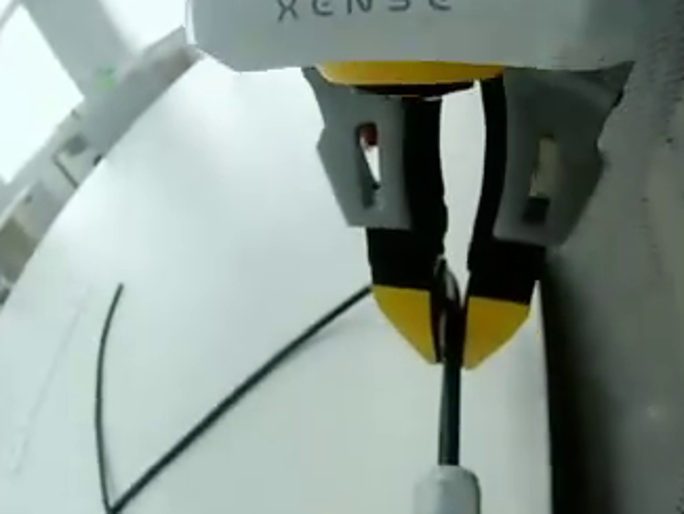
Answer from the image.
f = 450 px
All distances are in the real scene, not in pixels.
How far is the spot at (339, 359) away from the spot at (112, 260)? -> Around 0.467 meters.
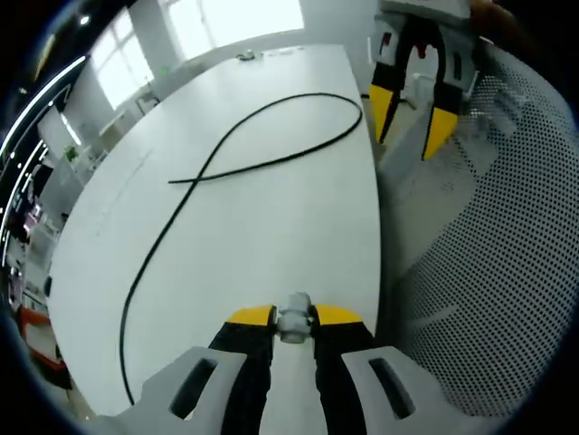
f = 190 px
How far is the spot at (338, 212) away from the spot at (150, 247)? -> Around 0.277 meters.
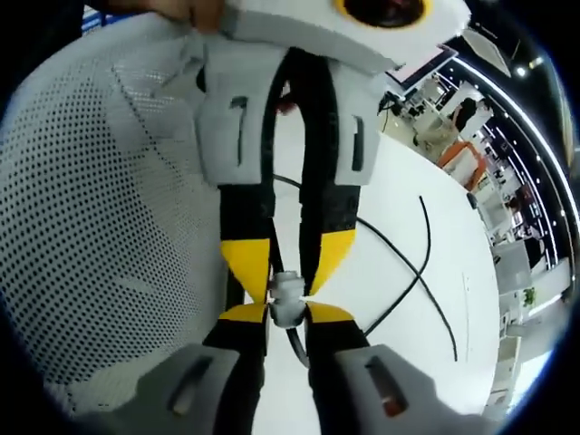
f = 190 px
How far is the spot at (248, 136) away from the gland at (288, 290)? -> Around 0.074 meters.
